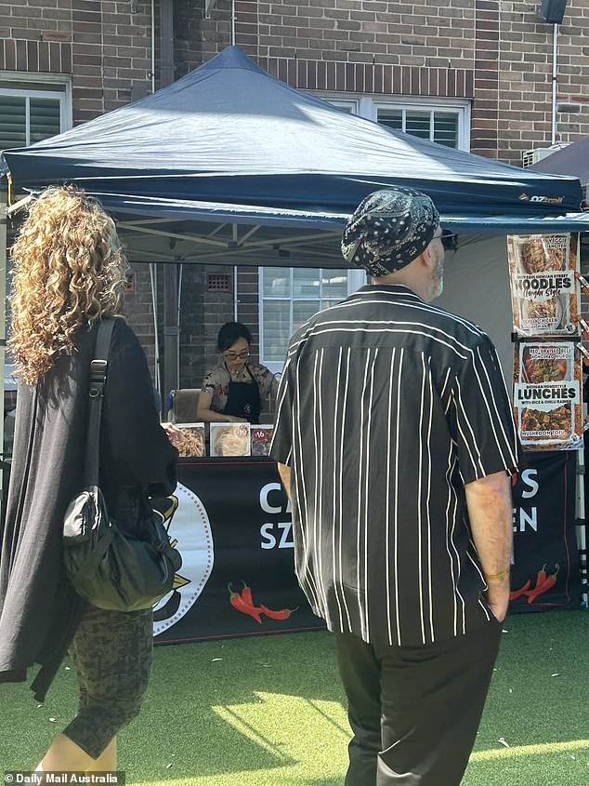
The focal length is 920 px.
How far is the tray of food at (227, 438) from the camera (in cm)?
510.5
